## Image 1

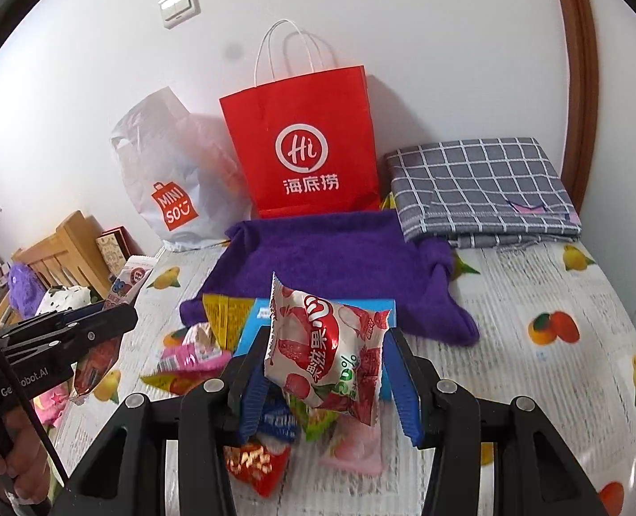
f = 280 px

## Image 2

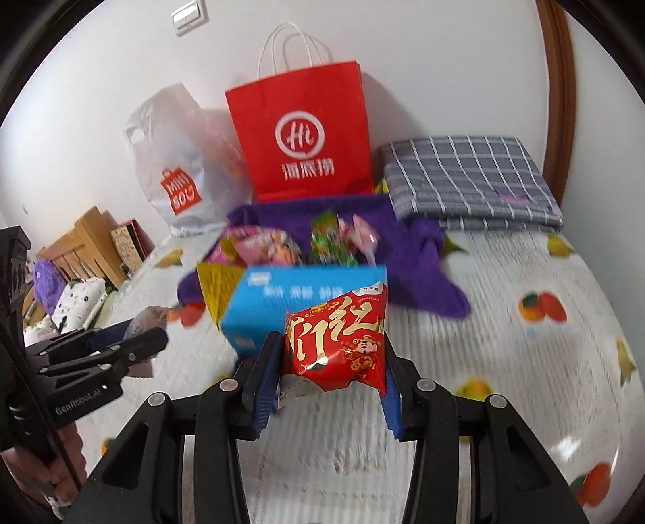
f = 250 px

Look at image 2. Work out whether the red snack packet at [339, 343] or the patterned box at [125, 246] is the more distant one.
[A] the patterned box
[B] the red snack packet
A
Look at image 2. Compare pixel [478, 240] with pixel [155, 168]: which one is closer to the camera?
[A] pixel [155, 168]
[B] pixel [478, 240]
B
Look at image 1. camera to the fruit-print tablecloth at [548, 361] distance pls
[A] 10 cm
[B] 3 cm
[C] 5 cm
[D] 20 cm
D
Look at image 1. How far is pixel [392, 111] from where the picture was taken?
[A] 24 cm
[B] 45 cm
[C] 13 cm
B
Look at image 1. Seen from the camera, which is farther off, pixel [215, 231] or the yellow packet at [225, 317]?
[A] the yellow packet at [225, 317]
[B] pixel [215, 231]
B
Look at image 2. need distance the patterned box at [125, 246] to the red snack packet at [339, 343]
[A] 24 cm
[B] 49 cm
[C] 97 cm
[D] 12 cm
C
